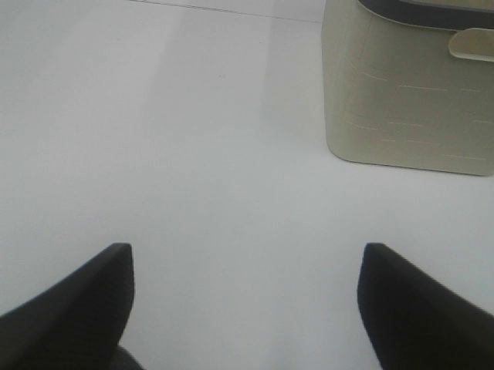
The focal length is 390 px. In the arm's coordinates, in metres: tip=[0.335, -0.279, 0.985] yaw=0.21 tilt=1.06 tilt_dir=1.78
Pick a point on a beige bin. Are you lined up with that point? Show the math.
Beige bin: pixel (409, 85)
Going straight down, the gripper lands: below the image
Offset right in the image ≈ 0.160 m
Offset up in the image ≈ 0.248 m
Image right, in the arm's axes = (cos(yaw), sin(yaw)) = (cos(0.21), sin(0.21)) = (0.978, 0.208)
Image up, in the arm's axes = (-sin(yaw), cos(yaw)) = (-0.208, 0.978)
Move = offset right · image right + offset up · image up = 0.160 · (0.978, 0.208) + 0.248 · (-0.208, 0.978) = (0.105, 0.276) m
Target = tip + move = (0.335, -0.279) + (0.105, 0.276) = (0.440, -0.003) m
Distance to move = √(0.105² + 0.276²) = 0.295 m
Lined up (within 0.02 m)? 0.295 ≥ 0.02, so no
